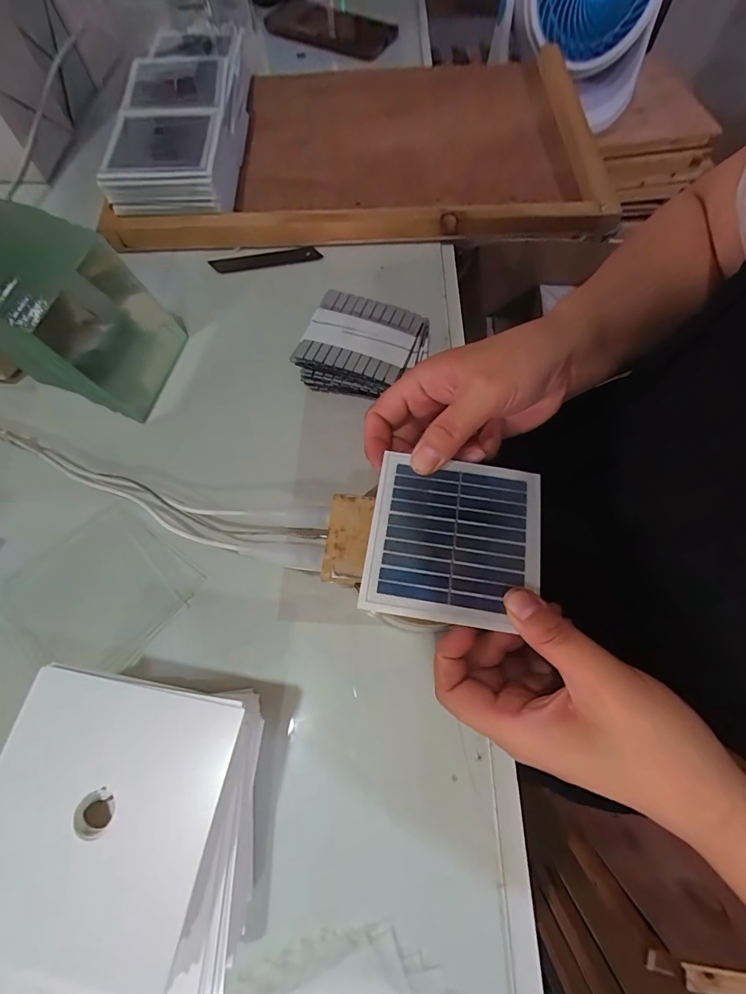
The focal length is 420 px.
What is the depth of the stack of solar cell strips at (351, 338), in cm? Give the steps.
Edges: (307, 327), (425, 358)
True span ≈ 9.8 cm
Span in pixels = √((425 - 307)² + (358 - 327)²) = 122 px
Depth = focal length × true span / span in pixels = 420 × 9.8 / 122 = 33.7 cm
